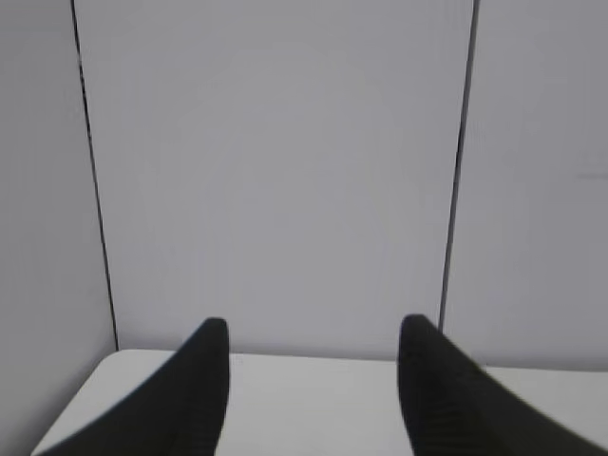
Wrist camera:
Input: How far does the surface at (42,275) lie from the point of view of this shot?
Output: 46 cm.
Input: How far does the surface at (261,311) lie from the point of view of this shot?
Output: 56 cm.
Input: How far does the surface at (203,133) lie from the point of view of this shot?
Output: 49 cm.
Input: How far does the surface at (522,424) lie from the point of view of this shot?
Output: 7 cm.
